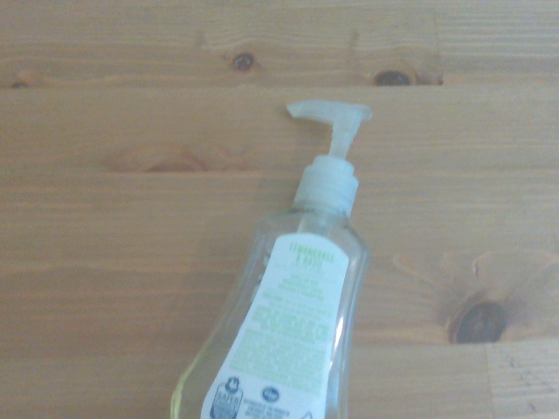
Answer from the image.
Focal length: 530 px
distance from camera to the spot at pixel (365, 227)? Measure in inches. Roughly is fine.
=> 11 inches
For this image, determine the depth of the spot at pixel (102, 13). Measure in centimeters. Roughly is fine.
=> 28 centimeters
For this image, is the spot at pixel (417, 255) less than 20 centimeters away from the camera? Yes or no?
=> no
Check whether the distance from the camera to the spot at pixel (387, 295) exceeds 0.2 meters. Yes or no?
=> yes
